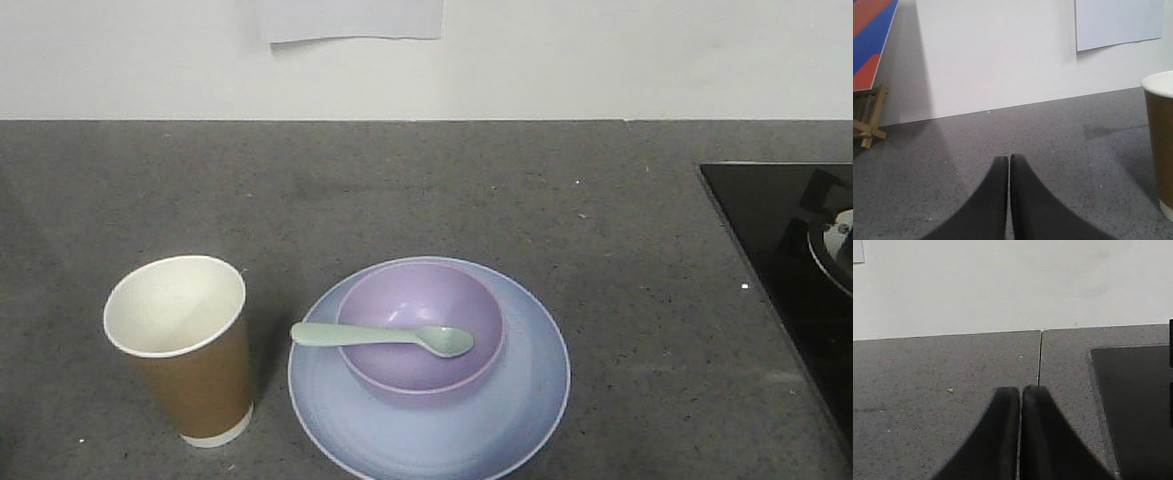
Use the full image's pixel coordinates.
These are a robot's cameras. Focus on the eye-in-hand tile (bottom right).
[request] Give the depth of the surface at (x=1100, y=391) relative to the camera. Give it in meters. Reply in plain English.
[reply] The distance from the camera to the surface at (x=1100, y=391) is 0.460 meters.
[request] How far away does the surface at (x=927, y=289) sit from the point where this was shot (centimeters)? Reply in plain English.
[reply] Relative to the camera, the surface at (x=927, y=289) sits at a depth of 65.7 centimeters.
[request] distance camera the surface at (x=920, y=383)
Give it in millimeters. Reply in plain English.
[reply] The surface at (x=920, y=383) lies at roughly 524 millimeters from the camera.
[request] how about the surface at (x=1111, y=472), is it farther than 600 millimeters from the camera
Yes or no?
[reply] No
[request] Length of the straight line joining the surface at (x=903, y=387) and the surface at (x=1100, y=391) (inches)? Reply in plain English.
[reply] In the real scene, the surface at (x=903, y=387) and the surface at (x=1100, y=391) are separated by 8.2 inches, point to point.
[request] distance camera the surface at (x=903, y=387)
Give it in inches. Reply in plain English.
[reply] The distance between the lens and the surface at (x=903, y=387) is 20.5 inches.
